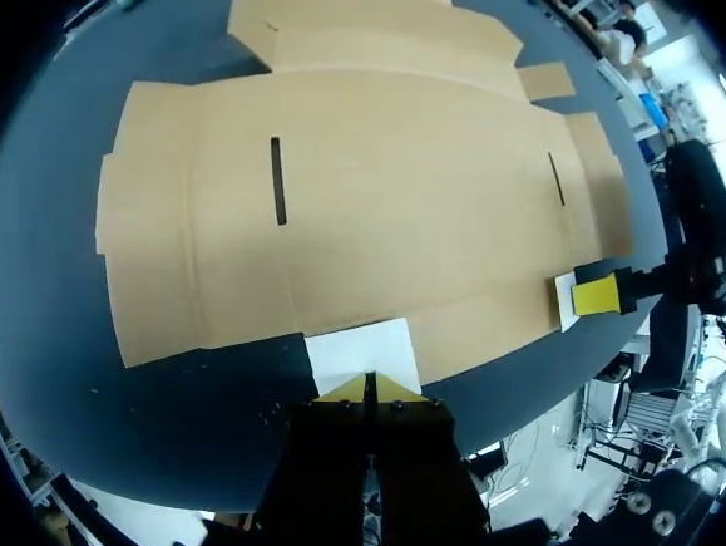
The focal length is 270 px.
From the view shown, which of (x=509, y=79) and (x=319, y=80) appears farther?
(x=509, y=79)

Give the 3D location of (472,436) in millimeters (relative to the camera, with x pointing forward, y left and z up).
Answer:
(121, -62, -93)

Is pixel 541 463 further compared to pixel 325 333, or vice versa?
pixel 541 463

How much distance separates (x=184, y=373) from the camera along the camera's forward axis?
0.096 m

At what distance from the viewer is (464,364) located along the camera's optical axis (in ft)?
0.402

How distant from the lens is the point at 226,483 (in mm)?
91

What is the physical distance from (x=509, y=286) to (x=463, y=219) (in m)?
0.048

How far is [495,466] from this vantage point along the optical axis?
2.733 feet

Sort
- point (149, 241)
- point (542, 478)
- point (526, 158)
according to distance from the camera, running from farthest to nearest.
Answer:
point (542, 478)
point (526, 158)
point (149, 241)

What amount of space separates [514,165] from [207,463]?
257mm

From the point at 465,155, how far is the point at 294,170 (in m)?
0.099

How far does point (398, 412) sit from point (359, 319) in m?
0.048

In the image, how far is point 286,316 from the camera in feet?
0.359

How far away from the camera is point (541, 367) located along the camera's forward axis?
135mm

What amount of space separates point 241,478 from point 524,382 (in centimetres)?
17.2

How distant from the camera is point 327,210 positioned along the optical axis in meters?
0.118

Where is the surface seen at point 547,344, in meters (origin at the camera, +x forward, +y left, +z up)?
(0.138, -0.121, -0.046)

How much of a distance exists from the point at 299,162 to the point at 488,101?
0.150 m

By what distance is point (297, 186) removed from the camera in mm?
116

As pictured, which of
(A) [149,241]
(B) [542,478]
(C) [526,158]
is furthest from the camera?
(B) [542,478]

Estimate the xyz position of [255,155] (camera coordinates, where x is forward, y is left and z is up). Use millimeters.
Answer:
(113, 53, 58)

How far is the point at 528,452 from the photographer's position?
0.972 m

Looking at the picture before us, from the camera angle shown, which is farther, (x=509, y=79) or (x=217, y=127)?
(x=509, y=79)
